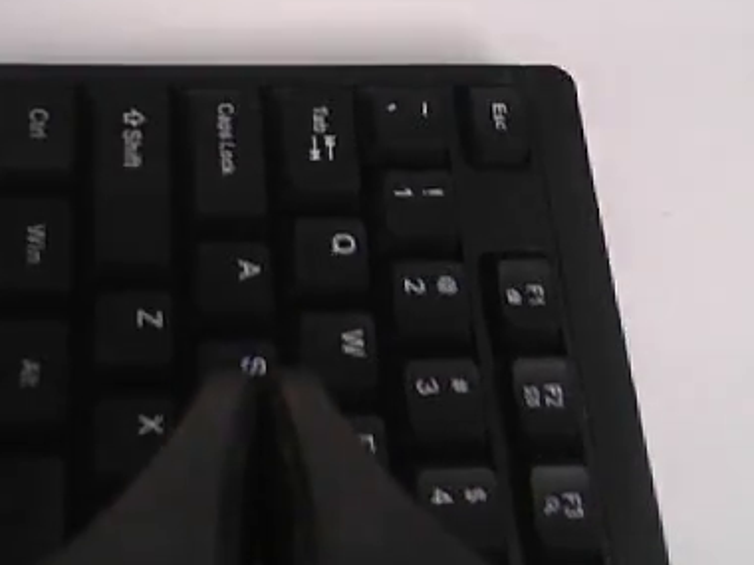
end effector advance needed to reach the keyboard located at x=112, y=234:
7 cm
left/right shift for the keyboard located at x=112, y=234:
3 cm to the left
